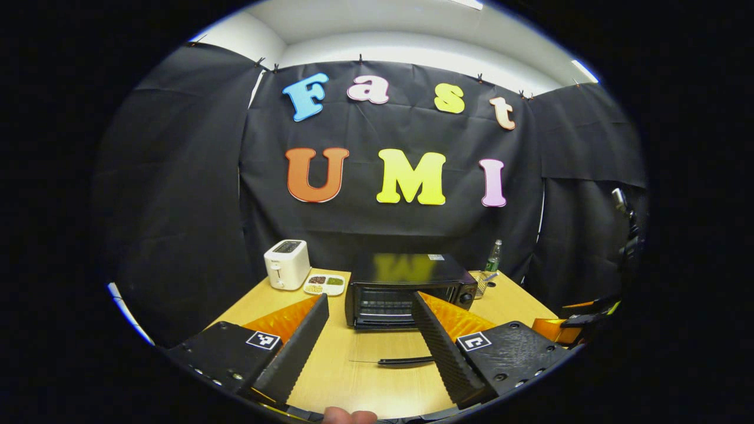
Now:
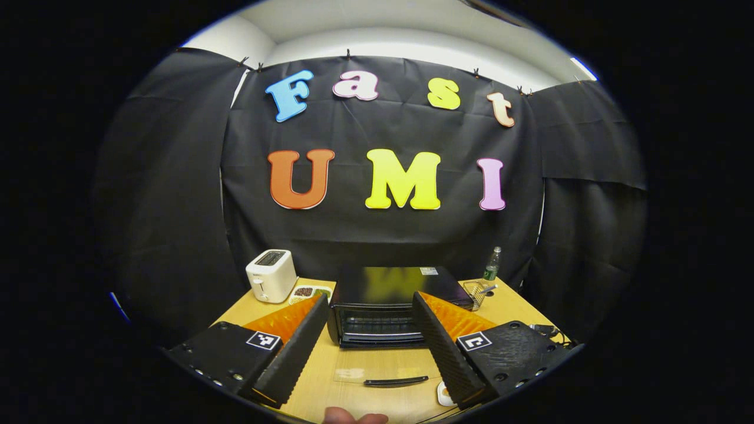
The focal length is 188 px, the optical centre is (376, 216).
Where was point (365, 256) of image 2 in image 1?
[376, 247]
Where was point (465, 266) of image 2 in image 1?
[468, 260]
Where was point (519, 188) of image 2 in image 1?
[519, 187]
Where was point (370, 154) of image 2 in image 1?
[381, 153]
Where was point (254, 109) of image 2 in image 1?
[271, 108]
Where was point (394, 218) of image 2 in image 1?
[403, 212]
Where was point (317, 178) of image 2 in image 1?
[332, 174]
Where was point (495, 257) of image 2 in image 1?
[497, 250]
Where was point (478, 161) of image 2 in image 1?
[480, 162]
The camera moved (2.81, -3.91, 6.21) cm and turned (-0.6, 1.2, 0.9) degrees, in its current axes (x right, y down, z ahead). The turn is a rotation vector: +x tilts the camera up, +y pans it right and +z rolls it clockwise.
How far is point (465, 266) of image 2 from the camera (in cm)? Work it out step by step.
In image 1: (468, 260)
Lens distortion: too large to triangulate
Depth by eye ≈ 80.8 cm
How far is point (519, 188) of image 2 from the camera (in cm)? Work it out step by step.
In image 1: (519, 187)
Lens distortion: too large to triangulate
Depth by eye ≈ 76.6 cm
